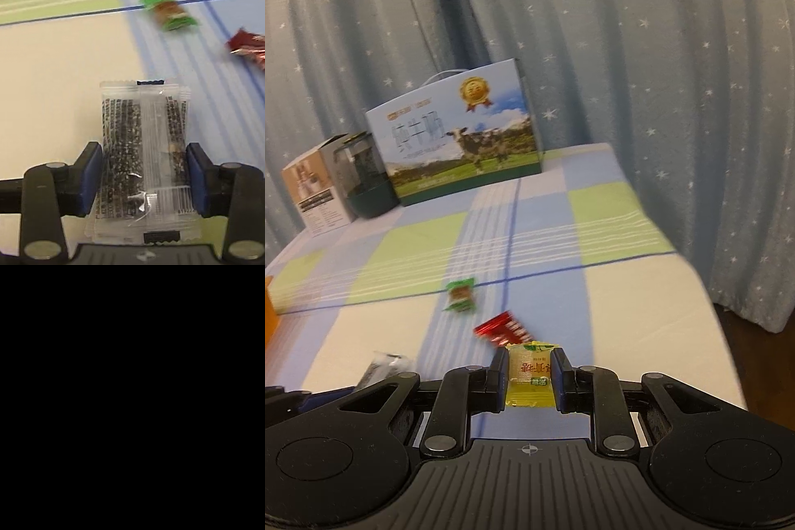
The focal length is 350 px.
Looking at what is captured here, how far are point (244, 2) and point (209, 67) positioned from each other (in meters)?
0.09

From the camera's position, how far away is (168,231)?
0.464 feet

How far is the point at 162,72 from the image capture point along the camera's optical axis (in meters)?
0.23

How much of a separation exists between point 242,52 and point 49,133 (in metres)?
0.14

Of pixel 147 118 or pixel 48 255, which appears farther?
pixel 147 118

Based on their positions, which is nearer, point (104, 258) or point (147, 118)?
point (104, 258)

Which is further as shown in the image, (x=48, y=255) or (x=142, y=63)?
(x=142, y=63)

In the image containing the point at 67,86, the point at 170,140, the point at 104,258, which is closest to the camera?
the point at 104,258

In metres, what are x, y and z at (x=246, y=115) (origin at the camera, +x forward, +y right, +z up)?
(0.206, 0.069, 0.009)

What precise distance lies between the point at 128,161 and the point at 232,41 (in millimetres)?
131

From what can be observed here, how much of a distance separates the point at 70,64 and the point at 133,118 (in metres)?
0.09

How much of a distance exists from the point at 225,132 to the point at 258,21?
0.12 metres

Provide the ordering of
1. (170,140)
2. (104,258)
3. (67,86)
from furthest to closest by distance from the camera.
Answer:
(67,86)
(170,140)
(104,258)

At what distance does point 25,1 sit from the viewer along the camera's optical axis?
266mm

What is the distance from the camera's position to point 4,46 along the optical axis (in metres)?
0.23

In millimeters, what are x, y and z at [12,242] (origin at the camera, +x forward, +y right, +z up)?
(155, -57, -54)

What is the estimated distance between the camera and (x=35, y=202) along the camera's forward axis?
84mm

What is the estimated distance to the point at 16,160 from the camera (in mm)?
185

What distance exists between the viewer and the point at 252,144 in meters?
0.20

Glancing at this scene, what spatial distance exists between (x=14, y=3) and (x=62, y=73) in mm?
94

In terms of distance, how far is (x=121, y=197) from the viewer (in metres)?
0.15

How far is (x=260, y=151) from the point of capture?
19.2cm

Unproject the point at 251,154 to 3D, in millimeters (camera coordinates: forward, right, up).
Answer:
(191, 67, -14)
